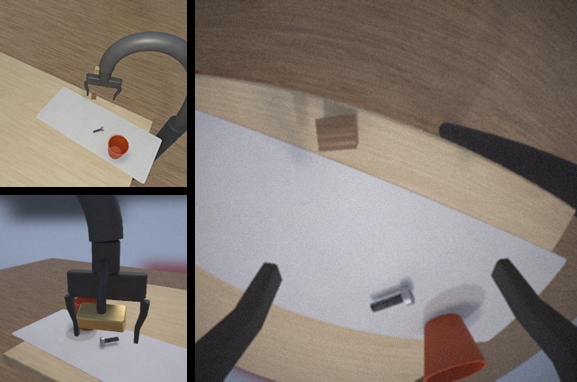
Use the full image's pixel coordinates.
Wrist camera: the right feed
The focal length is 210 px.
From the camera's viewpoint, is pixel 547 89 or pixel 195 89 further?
pixel 547 89

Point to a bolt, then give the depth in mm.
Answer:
(395,299), 209 mm

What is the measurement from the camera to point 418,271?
0.212m

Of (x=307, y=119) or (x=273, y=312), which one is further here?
(x=273, y=312)

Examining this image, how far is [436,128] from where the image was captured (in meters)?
1.015

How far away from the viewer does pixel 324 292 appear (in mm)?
219

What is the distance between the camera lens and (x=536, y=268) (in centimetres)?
23.4

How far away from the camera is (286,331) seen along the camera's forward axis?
257 mm

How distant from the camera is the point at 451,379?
20.1 cm

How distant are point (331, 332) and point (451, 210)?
0.804 feet

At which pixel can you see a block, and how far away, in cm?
(337,132), 12.9 cm

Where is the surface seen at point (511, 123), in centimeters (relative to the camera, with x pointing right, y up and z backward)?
(71.2, 38.1, -101.9)

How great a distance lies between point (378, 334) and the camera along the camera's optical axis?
26.2 cm

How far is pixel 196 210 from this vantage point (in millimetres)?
169

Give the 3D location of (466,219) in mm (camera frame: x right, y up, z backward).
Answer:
(78, -27, -191)

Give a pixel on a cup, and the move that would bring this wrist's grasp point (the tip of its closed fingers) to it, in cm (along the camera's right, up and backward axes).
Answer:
(450, 350), offset (7.5, -14.3, -9.7)

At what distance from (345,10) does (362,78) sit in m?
0.381

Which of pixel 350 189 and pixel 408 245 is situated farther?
pixel 408 245

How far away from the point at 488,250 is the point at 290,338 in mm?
324

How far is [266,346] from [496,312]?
0.417m
